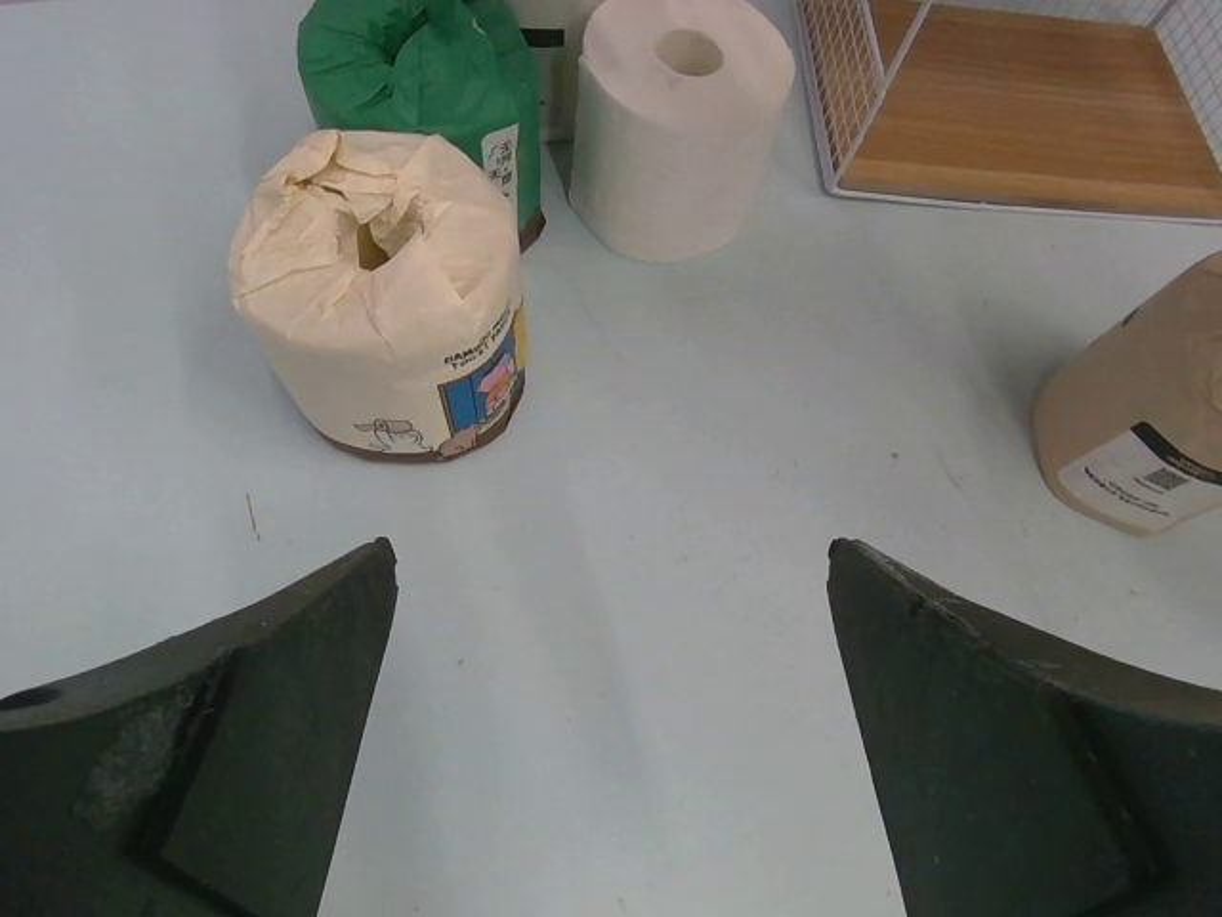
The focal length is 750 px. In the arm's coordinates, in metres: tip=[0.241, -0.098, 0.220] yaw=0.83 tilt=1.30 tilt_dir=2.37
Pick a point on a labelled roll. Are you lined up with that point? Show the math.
Labelled roll: at (413, 249)
Going straight down, the gripper lands at: (562, 691)
Error right in the picture: about -0.064 m
Error up in the picture: about 0.143 m
Picture right, in the arm's axes = (cos(yaw), sin(yaw)) = (cos(0.83), sin(0.83)) = (0.675, 0.738)
Picture up, in the arm's axes = (-sin(yaw), cos(yaw)) = (-0.738, 0.675)
Move = error right * picture right + error up * picture up = -0.064 * (0.675, 0.738) + 0.143 * (-0.738, 0.675) = (-0.149, 0.049) m
Goal = tip + move = (0.241, -0.098) + (-0.149, 0.049) = (0.092, -0.049) m
Distance to move = sqrt((-0.149)^2 + 0.049^2) = 0.157 m
Lined up (within 0.02 m)? 0.157 >= 0.02, so no
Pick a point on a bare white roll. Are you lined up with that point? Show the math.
Bare white roll: at (684, 81)
Going straight down, the gripper lands at: (562, 691)
Error right in the picture: about 0.049 m
Error up in the picture: about 0.278 m
Picture right, in the arm's axes = (cos(yaw), sin(yaw)) = (cos(0.83), sin(0.83)) = (0.675, 0.738)
Picture up, in the arm's axes = (-sin(yaw), cos(yaw)) = (-0.738, 0.675)
Move = error right * picture right + error up * picture up = 0.049 * (0.675, 0.738) + 0.278 * (-0.738, 0.675) = (-0.172, 0.224) m
Goal = tip + move = (0.241, -0.098) + (-0.172, 0.224) = (0.069, 0.126) m
Distance to move = sqrt((-0.172)^2 + 0.224^2) = 0.282 m
Lined up (within 0.02 m)? 0.282 >= 0.02, so no
